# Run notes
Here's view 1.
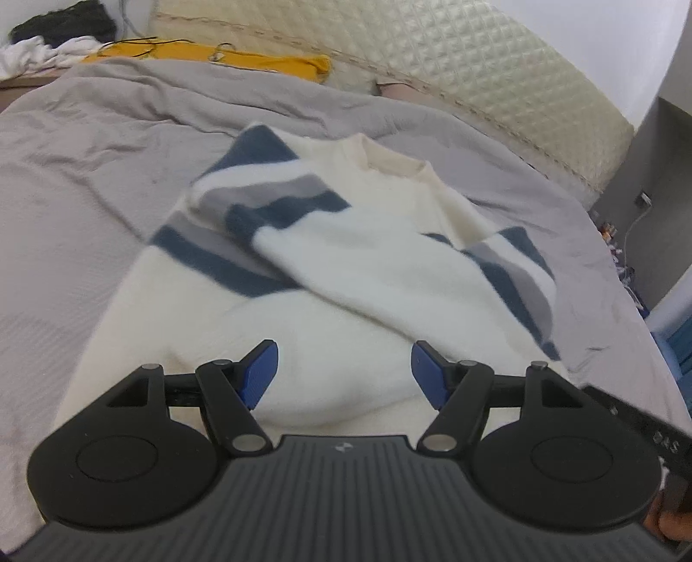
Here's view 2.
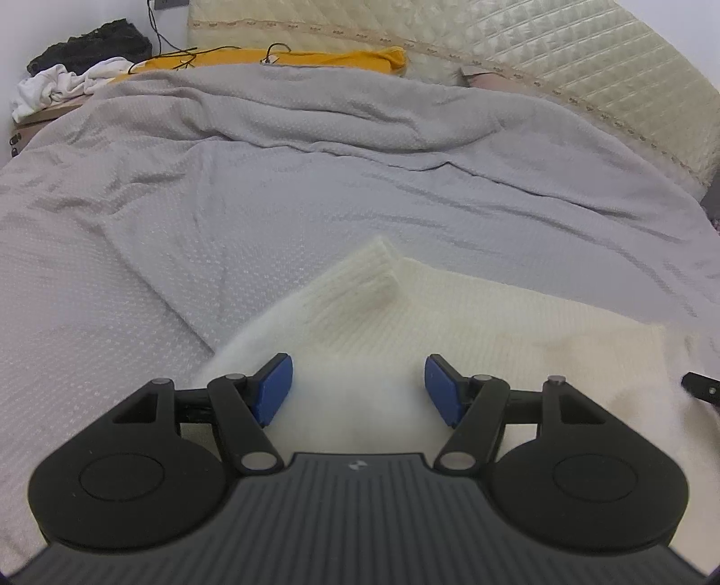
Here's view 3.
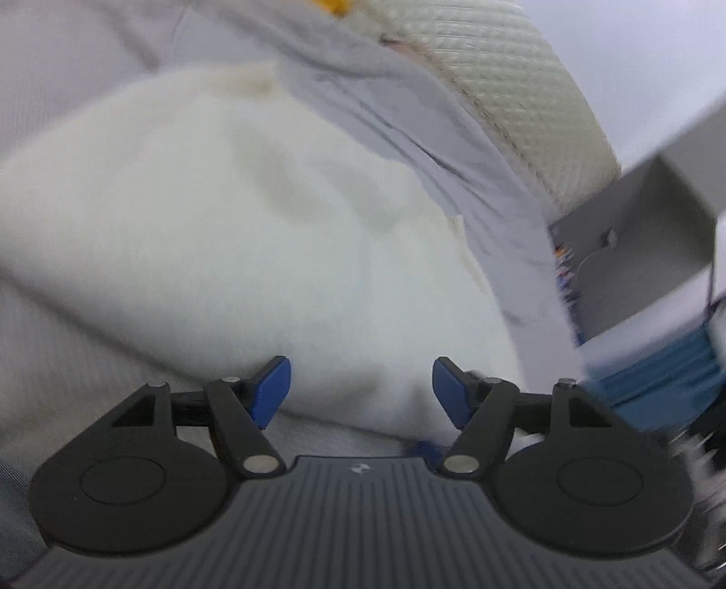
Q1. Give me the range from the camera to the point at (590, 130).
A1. 99.3 cm

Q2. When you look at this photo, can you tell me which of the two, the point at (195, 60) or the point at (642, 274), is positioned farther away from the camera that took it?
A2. The point at (642, 274)

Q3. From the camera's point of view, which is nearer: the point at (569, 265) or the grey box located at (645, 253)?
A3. The grey box located at (645, 253)

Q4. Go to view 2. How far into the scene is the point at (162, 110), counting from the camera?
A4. 35.1 cm

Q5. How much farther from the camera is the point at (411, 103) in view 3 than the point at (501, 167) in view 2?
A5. 23.2 cm

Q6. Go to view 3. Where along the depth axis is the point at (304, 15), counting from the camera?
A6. 52.7 cm

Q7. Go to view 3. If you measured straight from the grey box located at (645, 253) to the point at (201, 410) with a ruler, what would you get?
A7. 185.1 cm

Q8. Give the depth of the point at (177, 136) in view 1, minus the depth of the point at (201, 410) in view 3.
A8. 33.9 cm

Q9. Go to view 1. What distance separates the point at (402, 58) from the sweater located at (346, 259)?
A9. 77.7 cm

